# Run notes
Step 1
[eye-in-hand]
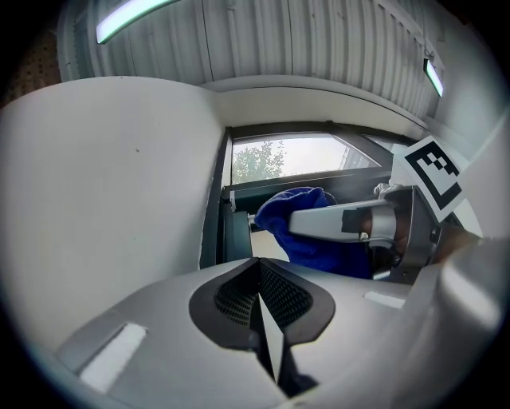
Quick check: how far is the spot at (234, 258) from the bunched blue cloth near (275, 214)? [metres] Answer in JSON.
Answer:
{"answer_m": 0.133}
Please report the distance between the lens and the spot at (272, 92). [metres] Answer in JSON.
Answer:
{"answer_m": 0.728}
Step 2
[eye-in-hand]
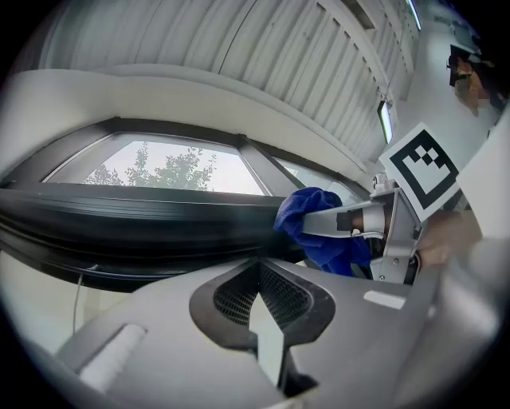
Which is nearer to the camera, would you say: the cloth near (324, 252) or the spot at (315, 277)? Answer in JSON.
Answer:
{"answer": "spot at (315, 277)"}
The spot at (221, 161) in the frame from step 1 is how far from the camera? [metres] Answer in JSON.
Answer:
{"answer_m": 0.438}
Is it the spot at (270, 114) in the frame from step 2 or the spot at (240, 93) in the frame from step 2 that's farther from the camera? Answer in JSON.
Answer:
{"answer": "spot at (270, 114) in the frame from step 2"}
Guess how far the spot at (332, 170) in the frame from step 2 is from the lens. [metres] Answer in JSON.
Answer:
{"answer_m": 1.569}
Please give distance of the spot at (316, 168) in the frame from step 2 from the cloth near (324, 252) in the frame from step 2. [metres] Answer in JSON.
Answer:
{"answer_m": 1.459}
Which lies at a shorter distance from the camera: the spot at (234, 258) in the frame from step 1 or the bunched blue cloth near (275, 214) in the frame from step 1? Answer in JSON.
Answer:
{"answer": "bunched blue cloth near (275, 214) in the frame from step 1"}
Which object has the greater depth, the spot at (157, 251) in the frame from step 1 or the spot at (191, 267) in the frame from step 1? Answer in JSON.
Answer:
{"answer": "spot at (191, 267) in the frame from step 1"}
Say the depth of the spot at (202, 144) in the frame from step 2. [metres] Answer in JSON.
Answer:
{"answer_m": 0.761}
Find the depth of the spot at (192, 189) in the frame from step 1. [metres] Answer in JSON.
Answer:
{"answer_m": 0.223}
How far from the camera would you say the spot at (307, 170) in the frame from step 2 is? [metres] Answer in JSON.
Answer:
{"answer_m": 1.272}
